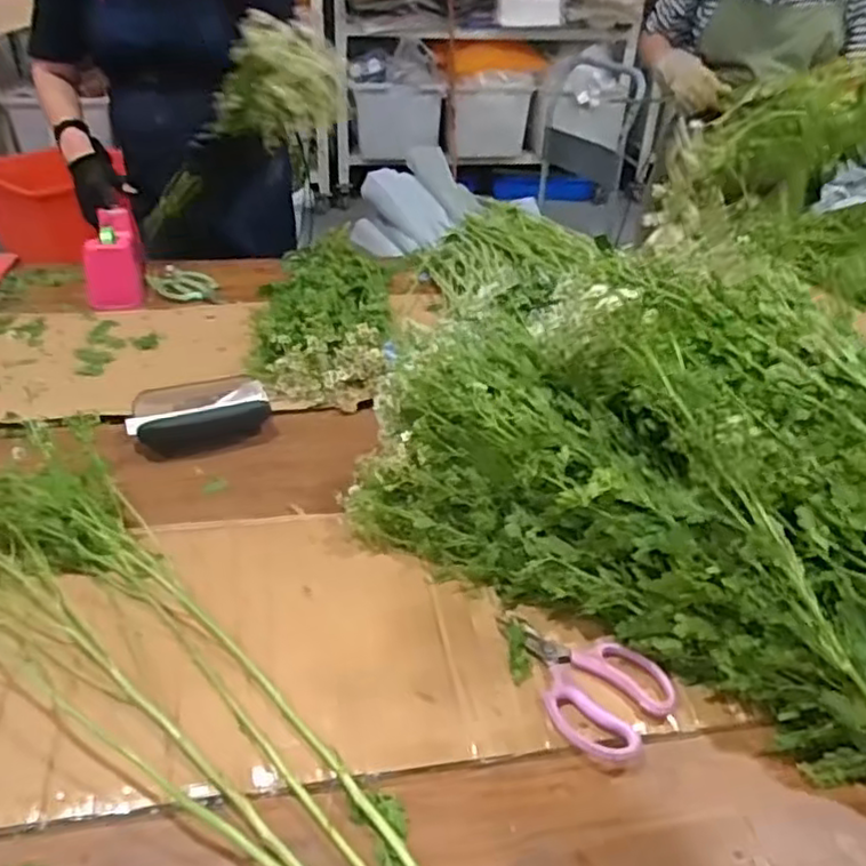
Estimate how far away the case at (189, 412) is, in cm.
92.2
